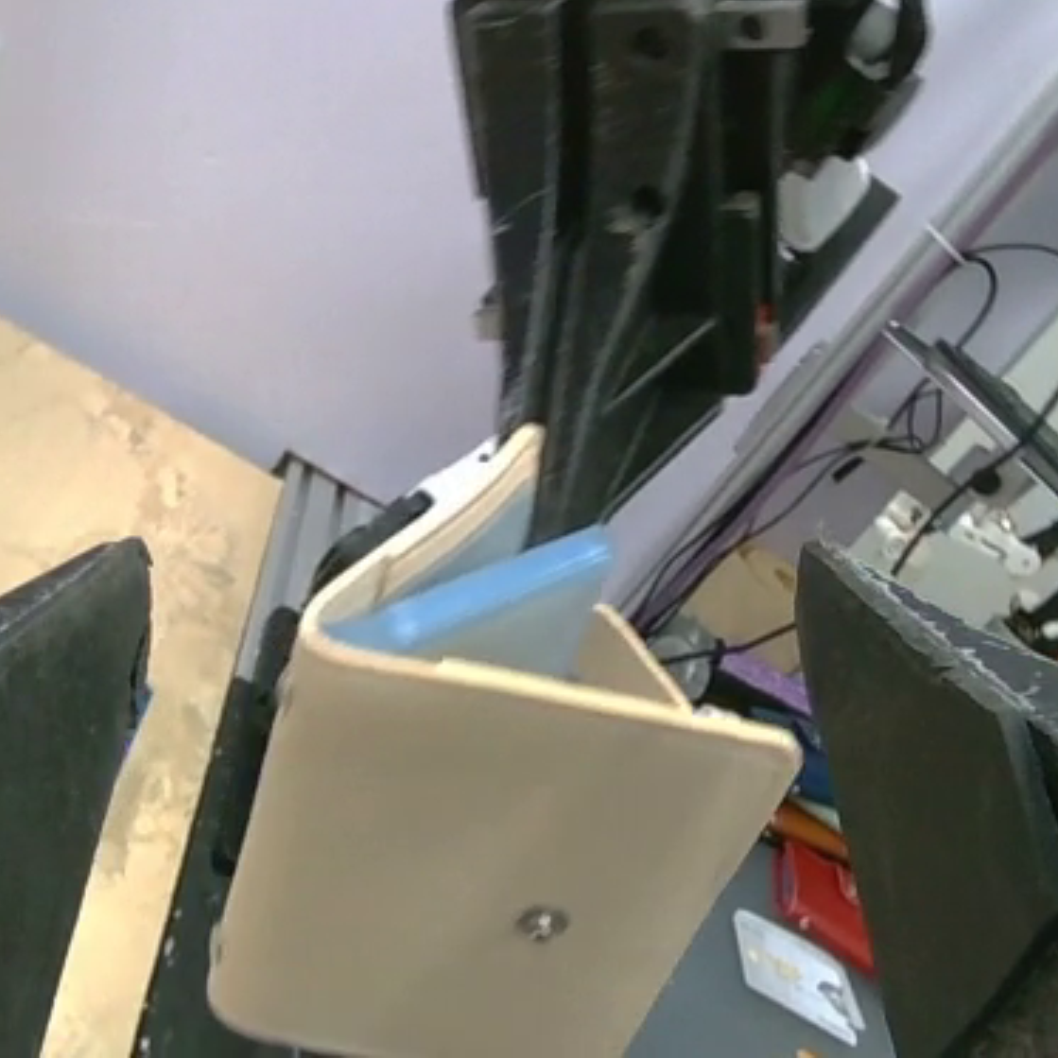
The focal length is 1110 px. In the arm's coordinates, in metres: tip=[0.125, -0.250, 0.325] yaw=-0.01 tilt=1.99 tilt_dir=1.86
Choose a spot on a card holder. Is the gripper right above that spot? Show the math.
Card holder: pixel (489, 852)
Spot straight below the gripper: (362, 712)
Gap right in the picture ≈ 0.031 m
Gap up in the picture ≈ 0.006 m (as if seen from straight overhead; perspective puts the point's pixel below the landing spot)
Picture right, in the arm's axes = (cos(yaw), sin(yaw)) = (cos(-0.01), sin(-0.01)) = (1.000, -0.010)
Picture up, in the arm's axes = (-sin(yaw), cos(yaw)) = (0.010, 1.000)
Move = gap right × picture right + gap up × picture up = 0.031 × (1.000, -0.010) + 0.006 × (0.010, 1.000) = (0.031, 0.006) m
Goal = tip + move = (0.125, -0.250) + (0.031, 0.006) = (0.156, -0.244) m
Distance to move = √(0.031² + 0.006²) = 0.032 m
Lined up (within 0.02 m)? 0.032 ≥ 0.02, so no
